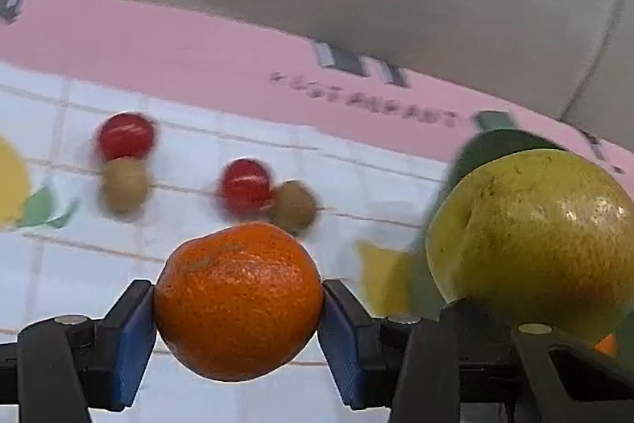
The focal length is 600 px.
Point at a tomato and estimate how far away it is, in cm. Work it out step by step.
Pixel: (126, 135)
Edge pixels: (97, 139), (155, 133)
Span in the image = sqrt((155 - 97)^2 + (139 - 133)^2) = 58 px
Real span ≈ 3.1 cm
Depth = focal length * real span / span in the image = 600 * 3.1 / 58 = 32.1 cm
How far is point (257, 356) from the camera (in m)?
0.13
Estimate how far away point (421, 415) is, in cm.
7.2
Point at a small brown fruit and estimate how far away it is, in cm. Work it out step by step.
Pixel: (126, 183)
Edge pixels: (125, 157), (125, 214)
Span in the image = 214 - 157 = 57 px
Real span ≈ 2.9 cm
Depth = focal length * real span / span in the image = 600 * 2.9 / 57 = 30.5 cm
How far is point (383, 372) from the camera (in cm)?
10.2
